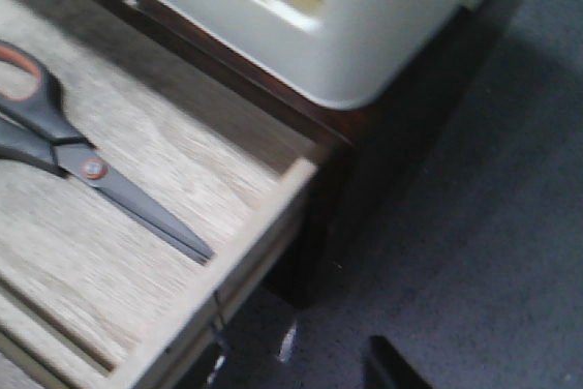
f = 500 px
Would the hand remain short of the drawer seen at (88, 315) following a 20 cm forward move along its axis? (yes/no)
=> no
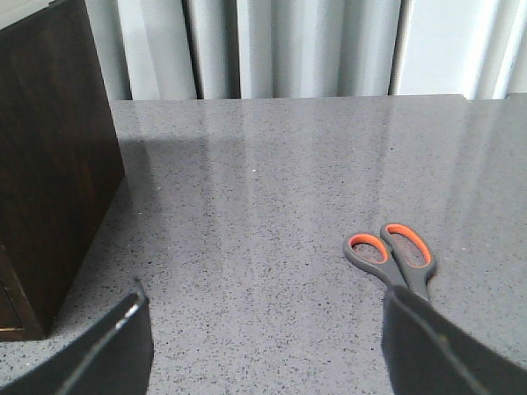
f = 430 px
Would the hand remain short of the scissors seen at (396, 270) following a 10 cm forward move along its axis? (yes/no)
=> yes
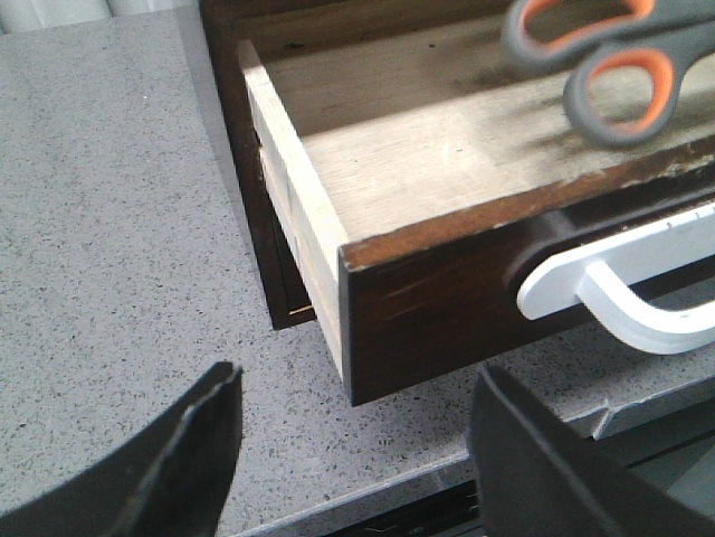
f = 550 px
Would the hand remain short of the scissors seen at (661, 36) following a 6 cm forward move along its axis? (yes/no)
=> yes
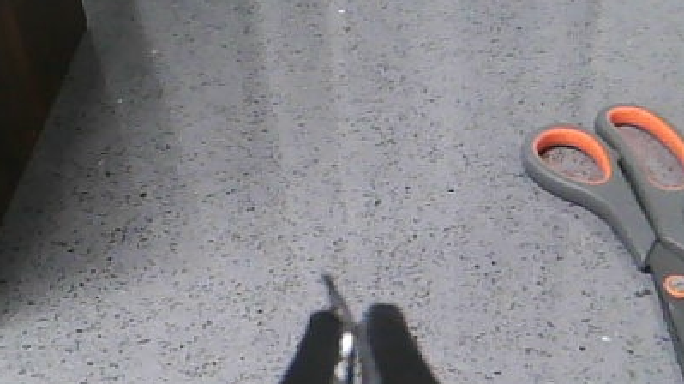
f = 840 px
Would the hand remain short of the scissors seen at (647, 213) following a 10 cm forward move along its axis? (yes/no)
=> yes
